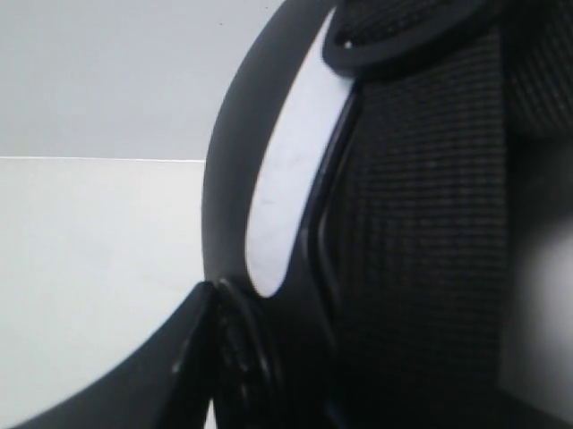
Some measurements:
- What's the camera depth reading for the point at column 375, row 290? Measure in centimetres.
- ~7.4 cm
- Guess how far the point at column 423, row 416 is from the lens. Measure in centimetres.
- ~6.3 cm
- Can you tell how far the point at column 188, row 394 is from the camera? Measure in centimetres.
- ~8.1 cm
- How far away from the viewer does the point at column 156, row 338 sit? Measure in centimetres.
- ~8.8 cm
